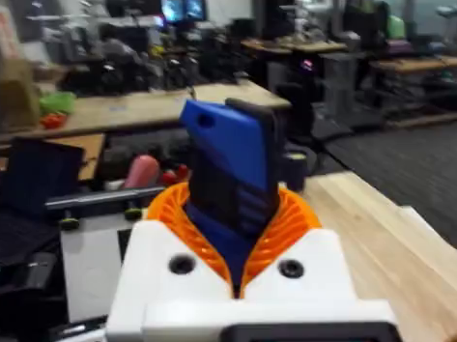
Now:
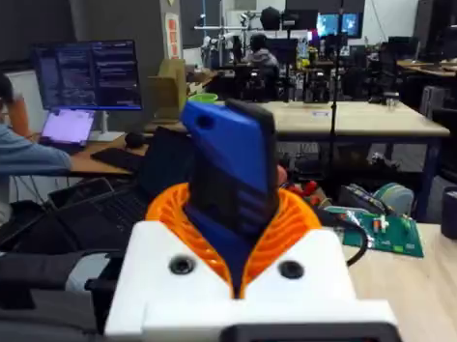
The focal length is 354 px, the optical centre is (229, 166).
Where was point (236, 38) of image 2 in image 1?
[81, 29]
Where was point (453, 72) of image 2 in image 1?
[287, 49]
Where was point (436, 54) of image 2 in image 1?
[272, 33]
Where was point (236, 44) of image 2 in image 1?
[83, 36]
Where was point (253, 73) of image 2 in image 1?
[106, 66]
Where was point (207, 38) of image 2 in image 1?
[46, 29]
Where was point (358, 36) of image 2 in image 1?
[204, 19]
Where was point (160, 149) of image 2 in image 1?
[22, 161]
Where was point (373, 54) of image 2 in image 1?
[221, 36]
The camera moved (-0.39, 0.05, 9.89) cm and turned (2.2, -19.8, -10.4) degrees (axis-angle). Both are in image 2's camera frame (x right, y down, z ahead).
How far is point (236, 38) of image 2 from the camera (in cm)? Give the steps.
In image 1: (81, 29)
Lens distortion: small
Without the rotation = (81, 29) rotated by (-2.2, 19.8, 10.4) degrees = (235, 41)
Shift in y = 41 - 38 = 3 px, too small to triangulate
Depth ≈ 479.9 cm
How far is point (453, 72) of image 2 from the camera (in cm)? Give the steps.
In image 1: (287, 49)
Lens distortion: small
Without the rotation = (287, 49) rotated by (-2.2, 19.8, 10.4) degrees = (447, 75)
Shift in x = 447 - 453 = -6 px, too small to triangulate
Depth ≈ 397.7 cm
